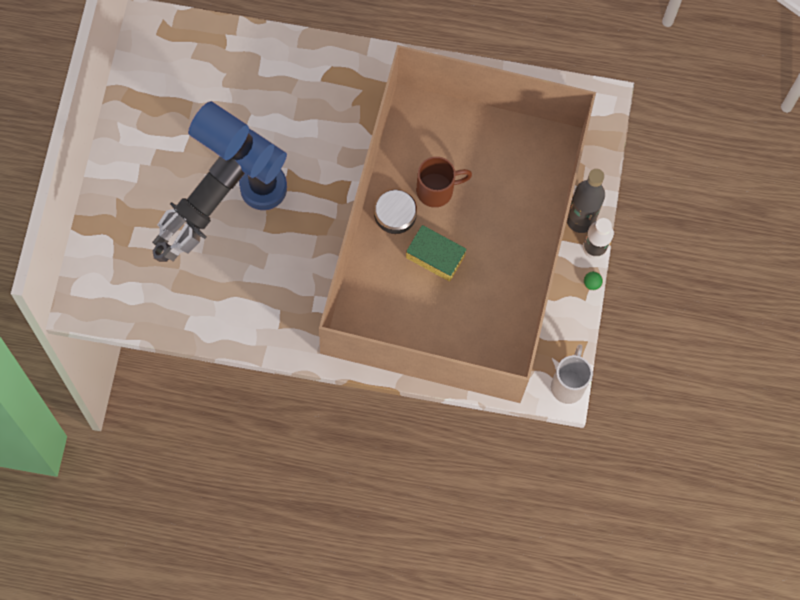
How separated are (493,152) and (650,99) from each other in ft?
3.469

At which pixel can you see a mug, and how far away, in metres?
(571, 378), 3.342 metres

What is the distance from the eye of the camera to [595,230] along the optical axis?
3.324 metres

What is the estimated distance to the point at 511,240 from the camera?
3427 mm

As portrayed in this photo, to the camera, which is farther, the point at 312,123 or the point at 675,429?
the point at 675,429

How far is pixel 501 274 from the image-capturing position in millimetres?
3405

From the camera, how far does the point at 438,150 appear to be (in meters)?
3.483

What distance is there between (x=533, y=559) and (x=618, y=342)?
0.577 metres

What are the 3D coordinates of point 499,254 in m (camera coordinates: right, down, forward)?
(0.198, -0.090, 3.417)

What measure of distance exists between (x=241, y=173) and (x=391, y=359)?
46.9cm

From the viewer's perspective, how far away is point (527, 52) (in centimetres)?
444.6

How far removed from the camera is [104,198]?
3.434 meters

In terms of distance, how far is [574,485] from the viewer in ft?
13.449

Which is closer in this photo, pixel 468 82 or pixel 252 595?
pixel 468 82

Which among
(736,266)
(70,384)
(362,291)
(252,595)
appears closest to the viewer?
(362,291)

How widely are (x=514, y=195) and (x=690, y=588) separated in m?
1.148

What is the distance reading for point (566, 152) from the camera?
348.9 centimetres

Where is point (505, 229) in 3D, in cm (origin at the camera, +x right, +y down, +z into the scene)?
(21.1, -14.1, 343.4)
